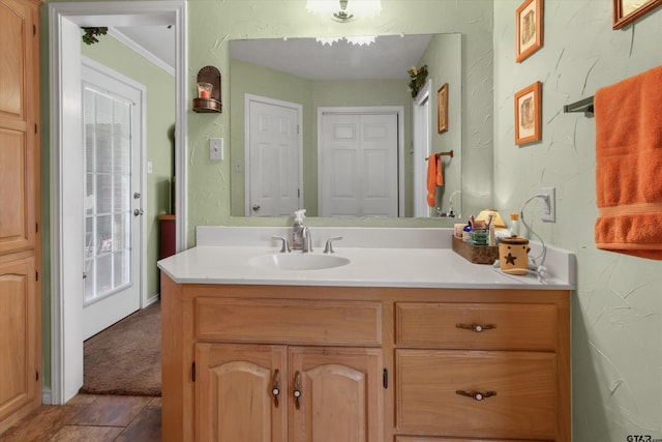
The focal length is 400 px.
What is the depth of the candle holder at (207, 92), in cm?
196.6
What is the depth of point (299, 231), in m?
1.929
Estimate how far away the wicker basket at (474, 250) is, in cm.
159.5
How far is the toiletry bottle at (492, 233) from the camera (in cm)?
161.4
